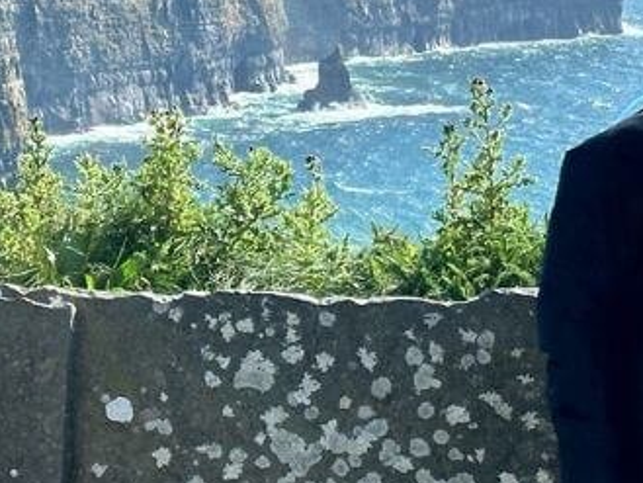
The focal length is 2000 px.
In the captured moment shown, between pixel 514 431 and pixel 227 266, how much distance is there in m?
1.31

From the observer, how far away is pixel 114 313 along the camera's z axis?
5.07 m

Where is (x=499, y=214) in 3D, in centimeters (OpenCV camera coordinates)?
(53, -8, 601)

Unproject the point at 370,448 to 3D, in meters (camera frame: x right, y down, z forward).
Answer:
(0.12, 0.52, 5.05)

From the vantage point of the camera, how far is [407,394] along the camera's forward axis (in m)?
5.04

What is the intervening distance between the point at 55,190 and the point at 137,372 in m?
1.34

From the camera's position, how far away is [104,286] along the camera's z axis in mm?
5814

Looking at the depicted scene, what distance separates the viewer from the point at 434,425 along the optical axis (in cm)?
503

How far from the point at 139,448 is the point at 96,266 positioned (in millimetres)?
997

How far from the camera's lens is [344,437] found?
5049mm

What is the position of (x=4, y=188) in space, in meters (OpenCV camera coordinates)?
(-1.01, -0.17, 6.34)

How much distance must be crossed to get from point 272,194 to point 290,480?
1.33 meters

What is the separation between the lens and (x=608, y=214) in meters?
4.49

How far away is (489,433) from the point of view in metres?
5.03

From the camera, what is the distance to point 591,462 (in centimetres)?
447

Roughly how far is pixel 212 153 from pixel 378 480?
2.09 metres

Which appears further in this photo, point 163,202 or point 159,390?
point 163,202

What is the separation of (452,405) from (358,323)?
31 centimetres

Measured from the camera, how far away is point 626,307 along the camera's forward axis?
15.1ft
